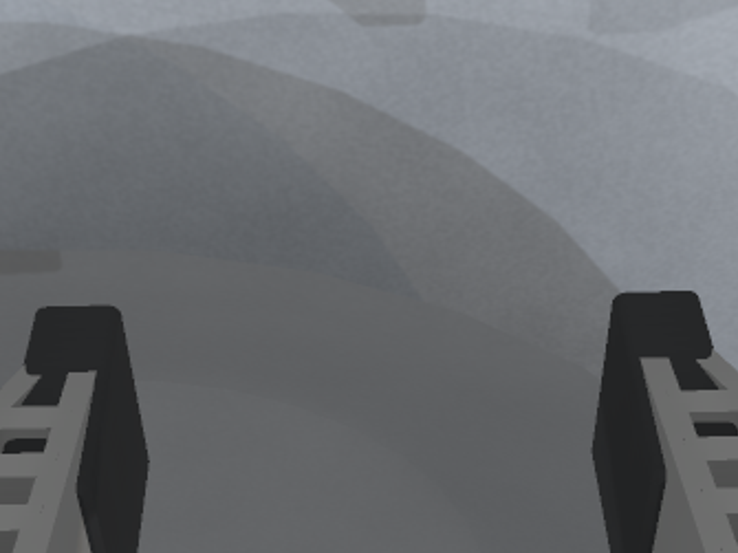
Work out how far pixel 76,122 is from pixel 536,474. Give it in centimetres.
6.6
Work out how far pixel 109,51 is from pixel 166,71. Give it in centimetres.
0.6
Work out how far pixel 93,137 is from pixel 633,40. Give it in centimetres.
5.5
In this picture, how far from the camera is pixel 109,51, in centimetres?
13.2
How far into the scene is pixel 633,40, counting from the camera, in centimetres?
13.4
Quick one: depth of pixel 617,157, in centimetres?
14.3
